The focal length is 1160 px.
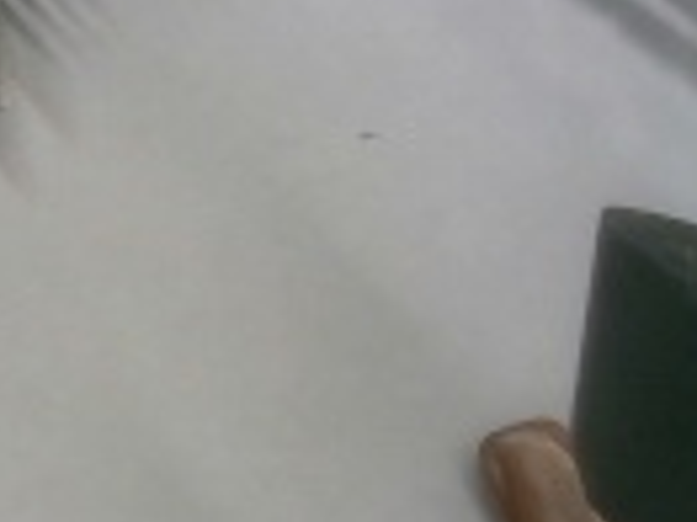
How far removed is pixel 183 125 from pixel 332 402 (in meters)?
0.065

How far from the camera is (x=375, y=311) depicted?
0.696 ft

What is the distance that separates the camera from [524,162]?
226mm

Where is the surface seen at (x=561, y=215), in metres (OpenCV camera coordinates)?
(0.037, -0.009, 0.221)

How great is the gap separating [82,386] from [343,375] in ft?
0.152

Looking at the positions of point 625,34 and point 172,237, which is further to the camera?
point 625,34

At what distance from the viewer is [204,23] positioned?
0.790ft

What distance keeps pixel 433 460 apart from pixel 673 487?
108 mm

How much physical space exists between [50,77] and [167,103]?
0.026m

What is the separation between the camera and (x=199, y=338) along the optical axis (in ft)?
0.686

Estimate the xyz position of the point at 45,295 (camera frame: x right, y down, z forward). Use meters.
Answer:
(-0.057, 0.007, 0.213)

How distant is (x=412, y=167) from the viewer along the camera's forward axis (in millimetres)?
226

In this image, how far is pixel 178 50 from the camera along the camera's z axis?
0.781 ft

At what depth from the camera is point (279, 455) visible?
0.656 feet

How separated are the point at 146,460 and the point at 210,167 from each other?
60 mm

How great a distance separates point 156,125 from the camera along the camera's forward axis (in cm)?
22.9

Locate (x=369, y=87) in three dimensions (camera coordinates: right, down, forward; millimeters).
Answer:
(3, -35, 234)

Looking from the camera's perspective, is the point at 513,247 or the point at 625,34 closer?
the point at 513,247

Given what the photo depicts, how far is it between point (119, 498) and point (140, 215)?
55 millimetres

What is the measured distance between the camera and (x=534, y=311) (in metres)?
0.213
